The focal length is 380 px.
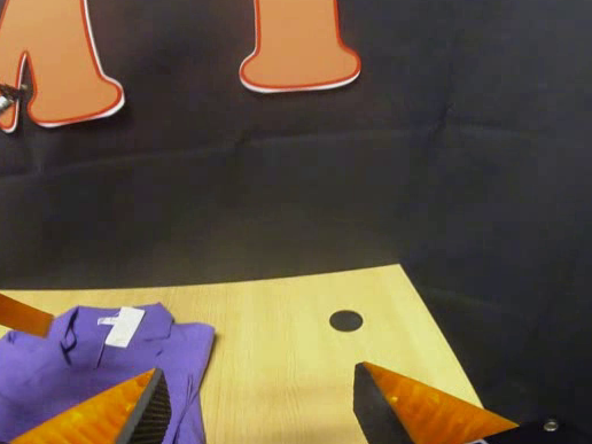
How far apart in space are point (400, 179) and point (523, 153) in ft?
0.786

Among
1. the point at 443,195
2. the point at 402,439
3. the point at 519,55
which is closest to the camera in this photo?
the point at 402,439

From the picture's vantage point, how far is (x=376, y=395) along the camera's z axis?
125mm

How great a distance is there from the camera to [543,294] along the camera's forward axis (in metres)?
0.689

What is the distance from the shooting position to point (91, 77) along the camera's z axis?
1.313 feet

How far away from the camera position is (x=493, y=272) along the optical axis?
2.244ft

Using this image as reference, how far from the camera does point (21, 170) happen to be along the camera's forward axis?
1.524ft

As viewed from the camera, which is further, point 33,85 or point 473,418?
point 33,85

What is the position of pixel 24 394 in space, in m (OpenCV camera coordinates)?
(-0.375, 0.283, 0.367)

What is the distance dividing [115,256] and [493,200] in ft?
2.311

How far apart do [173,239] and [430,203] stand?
0.456m

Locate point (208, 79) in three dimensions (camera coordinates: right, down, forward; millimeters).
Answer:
(-110, -212, 443)

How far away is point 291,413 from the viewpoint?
40.7cm

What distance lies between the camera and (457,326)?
0.776 meters

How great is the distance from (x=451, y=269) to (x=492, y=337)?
11.06 inches

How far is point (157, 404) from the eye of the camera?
122mm

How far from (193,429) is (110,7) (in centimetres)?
60.7

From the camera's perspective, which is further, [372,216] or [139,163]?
[372,216]

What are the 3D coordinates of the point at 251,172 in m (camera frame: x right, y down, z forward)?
(-0.065, -0.084, 0.547)

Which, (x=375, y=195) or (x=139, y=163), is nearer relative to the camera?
(x=139, y=163)

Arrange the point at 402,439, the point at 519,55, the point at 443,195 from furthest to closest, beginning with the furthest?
the point at 443,195 → the point at 519,55 → the point at 402,439

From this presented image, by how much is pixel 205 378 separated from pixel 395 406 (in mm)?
432

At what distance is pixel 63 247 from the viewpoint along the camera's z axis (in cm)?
59.1
